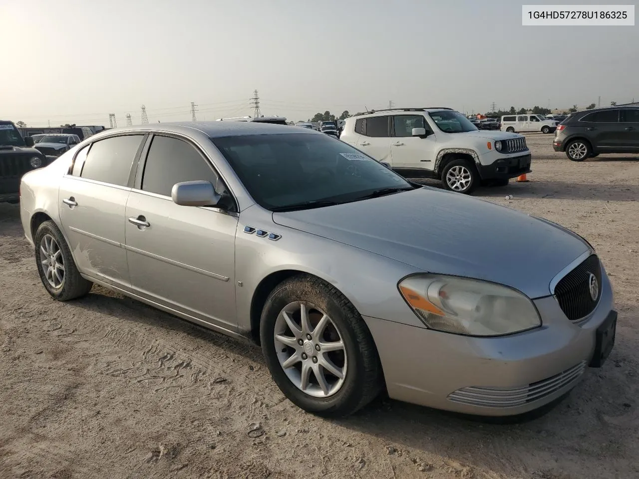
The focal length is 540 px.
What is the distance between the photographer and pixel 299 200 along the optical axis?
3.43 metres

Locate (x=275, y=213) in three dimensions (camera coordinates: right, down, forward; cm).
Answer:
(-26, -16, 320)

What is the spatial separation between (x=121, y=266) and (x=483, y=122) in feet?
164

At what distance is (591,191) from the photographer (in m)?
11.2

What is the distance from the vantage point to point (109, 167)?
4348 millimetres

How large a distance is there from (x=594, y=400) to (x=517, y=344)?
1022mm

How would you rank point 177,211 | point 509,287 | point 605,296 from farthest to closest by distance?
point 177,211 > point 605,296 > point 509,287

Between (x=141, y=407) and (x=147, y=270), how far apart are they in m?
1.07

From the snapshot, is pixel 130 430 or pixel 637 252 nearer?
pixel 130 430

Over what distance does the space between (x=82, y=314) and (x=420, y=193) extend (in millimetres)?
3074

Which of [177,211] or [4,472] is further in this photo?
[177,211]

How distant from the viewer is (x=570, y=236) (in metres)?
3.34

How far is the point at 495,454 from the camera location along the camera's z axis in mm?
2619

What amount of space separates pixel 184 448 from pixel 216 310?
0.92 m

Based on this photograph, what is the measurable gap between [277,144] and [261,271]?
124cm

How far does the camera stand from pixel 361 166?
420 cm

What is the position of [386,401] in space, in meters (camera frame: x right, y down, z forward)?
(0.39, 0.94, 3.12)

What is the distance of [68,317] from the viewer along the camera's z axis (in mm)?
4660

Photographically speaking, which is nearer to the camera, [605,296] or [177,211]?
[605,296]

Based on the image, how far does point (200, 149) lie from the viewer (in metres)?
3.68

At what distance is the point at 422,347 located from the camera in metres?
2.53

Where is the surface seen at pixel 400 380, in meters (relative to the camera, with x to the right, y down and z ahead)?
(0.40, 0.69, 2.64)

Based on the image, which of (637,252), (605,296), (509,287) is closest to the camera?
(509,287)
